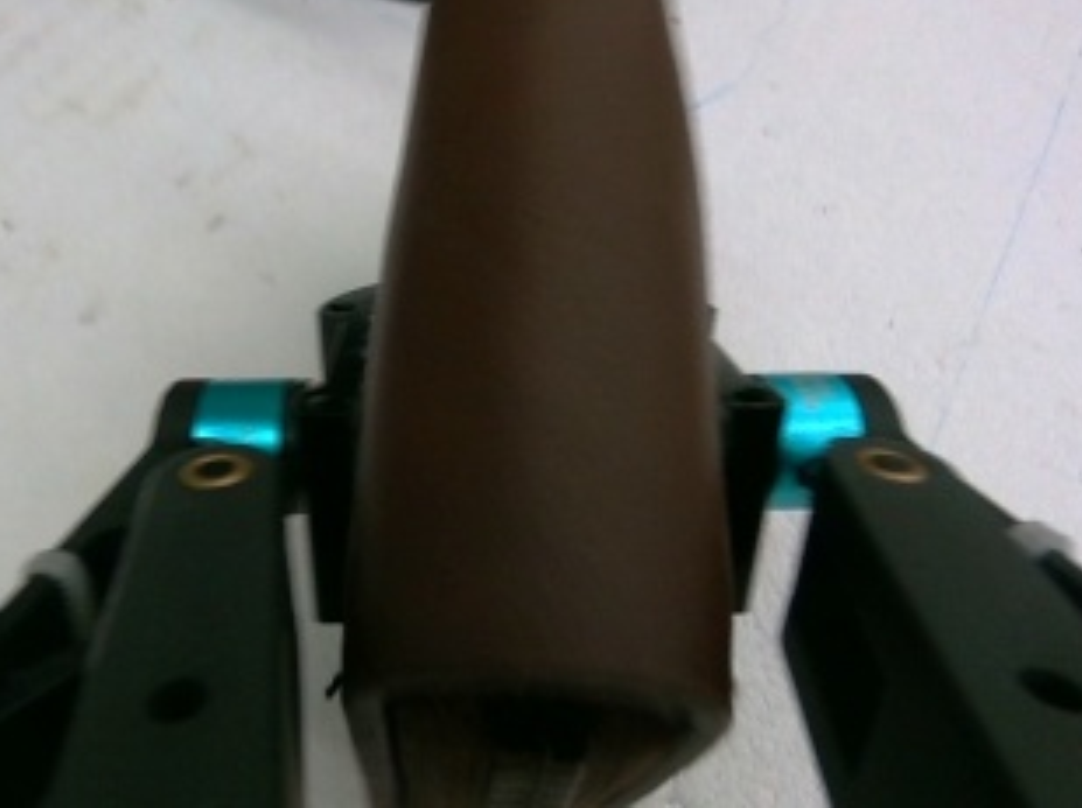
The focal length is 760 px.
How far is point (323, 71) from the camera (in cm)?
18.5
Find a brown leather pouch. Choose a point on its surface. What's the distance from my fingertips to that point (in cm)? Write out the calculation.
Where the fingertips would meet: at (506, 446), depth ~ 11.2 cm
Brown leather pouch: at (537, 606), depth ~ 6.6 cm
Ahead = object depth - fingertip depth = 6.6 - 11.2 = -4.6 cm
Right of the fingertips ~ -0.1 cm
Down from the fingertips ~ 1.1 cm
Straight-line distance = sqrt(ahead**2 + right**2 + down**2) = sqrt((-4.6)**2 + (-0.1)**2 + 1.1**2) = 4.7 cm
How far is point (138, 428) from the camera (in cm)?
14.1
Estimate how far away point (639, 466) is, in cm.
7.2
